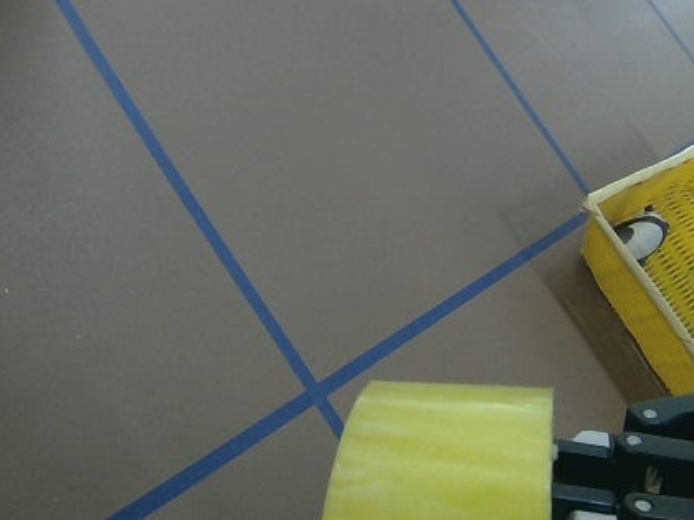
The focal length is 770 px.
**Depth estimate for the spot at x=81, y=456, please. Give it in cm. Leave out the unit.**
38.3

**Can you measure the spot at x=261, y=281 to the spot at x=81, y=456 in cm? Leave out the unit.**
16.0

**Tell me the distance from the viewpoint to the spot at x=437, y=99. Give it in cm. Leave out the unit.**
68.2

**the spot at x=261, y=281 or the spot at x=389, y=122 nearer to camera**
spot at x=261, y=281

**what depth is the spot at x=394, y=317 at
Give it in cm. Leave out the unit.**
53.9

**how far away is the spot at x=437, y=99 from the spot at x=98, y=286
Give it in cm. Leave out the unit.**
36.9

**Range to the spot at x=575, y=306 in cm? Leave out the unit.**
65.5

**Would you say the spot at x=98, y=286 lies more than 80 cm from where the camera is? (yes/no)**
No

